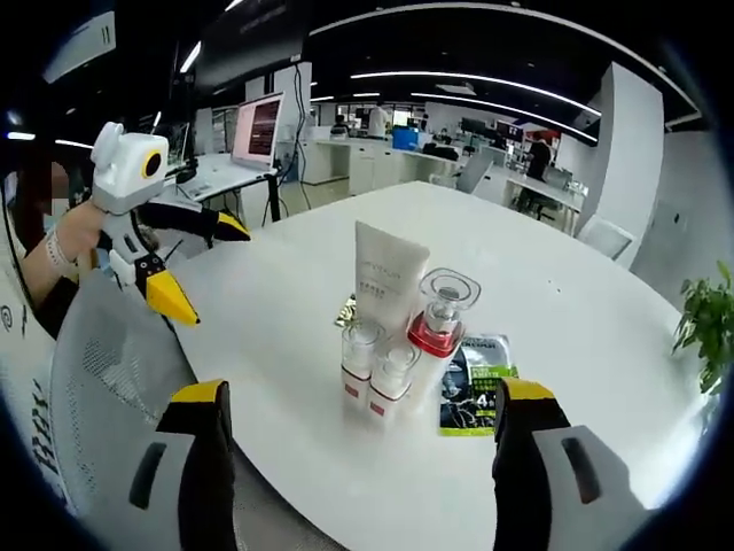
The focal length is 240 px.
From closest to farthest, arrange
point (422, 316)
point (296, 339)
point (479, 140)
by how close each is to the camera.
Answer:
point (422, 316) → point (296, 339) → point (479, 140)

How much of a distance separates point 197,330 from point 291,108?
441.5 centimetres

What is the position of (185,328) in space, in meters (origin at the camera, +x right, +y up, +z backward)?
(-0.283, -0.084, -0.305)

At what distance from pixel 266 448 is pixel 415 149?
9.522 feet

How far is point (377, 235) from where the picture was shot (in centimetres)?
16.5

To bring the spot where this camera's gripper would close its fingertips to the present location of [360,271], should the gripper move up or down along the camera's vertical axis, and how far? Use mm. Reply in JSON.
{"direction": "up", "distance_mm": 59}

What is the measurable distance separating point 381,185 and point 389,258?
9.140 feet

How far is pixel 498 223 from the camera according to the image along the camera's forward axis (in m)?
0.746

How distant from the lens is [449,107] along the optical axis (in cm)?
445.4

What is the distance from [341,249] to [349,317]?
0.207m

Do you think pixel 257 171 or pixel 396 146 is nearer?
pixel 257 171

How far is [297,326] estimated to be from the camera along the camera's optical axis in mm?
335

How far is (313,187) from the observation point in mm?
3513

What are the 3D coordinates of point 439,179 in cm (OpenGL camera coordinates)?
(77.7, 98.0, -224.4)

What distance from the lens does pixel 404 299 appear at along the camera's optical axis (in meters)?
0.168

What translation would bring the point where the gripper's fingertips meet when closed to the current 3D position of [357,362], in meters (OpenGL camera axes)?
(-0.016, -0.009, -0.048)

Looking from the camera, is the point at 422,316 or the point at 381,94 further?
the point at 381,94

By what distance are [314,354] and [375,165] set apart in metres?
2.767

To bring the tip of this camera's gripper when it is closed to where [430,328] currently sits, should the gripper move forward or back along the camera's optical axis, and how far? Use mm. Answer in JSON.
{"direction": "forward", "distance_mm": 33}

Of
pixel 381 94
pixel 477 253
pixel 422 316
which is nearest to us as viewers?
pixel 422 316

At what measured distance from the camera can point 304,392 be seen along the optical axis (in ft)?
0.823

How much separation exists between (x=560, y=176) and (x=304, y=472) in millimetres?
4135

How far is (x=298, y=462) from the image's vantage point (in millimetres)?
181

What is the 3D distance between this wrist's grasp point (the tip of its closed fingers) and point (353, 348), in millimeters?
47

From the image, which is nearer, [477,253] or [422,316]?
[422,316]

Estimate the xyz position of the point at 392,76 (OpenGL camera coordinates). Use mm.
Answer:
(674, 4543, -4115)

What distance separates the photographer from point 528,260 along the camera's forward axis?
0.537 metres
